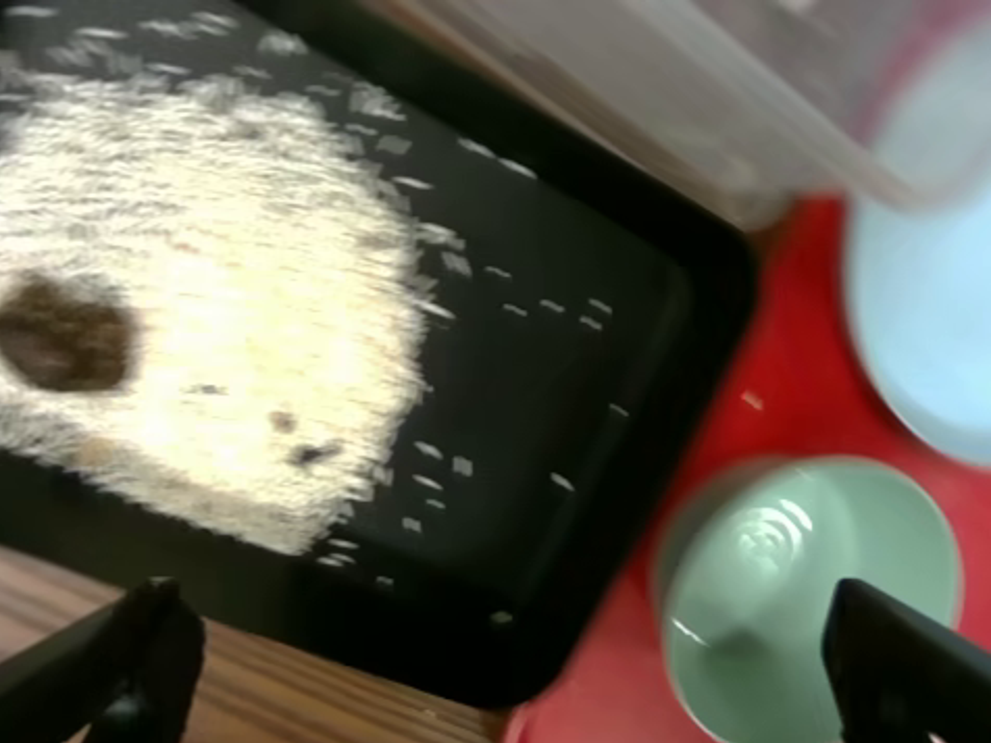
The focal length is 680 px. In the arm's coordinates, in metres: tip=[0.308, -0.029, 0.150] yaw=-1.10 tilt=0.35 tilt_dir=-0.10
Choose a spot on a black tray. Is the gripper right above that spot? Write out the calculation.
Black tray: at (459, 604)
Where the gripper would land: (429, 397)
Offset right in the image ≈ 0.010 m
Offset up in the image ≈ -0.086 m
Image right, in the arm's axes = (cos(yaw), sin(yaw)) = (cos(-1.10), sin(-1.10)) = (0.454, -0.891)
Image up, in the arm's axes = (-sin(yaw), cos(yaw)) = (0.891, 0.454)
Move = offset right * image right + offset up * image up = 0.010 * (0.454, -0.891) + (-0.086) * (0.891, 0.454) = (-0.072, -0.048) m
Goal = tip + move = (0.308, -0.029) + (-0.072, -0.048) = (0.236, -0.077) m
Distance to move = sqrt((-0.072)^2 + (-0.048)^2) = 0.087 m
Lined up (within 0.02 m)? 0.087 >= 0.02, so no
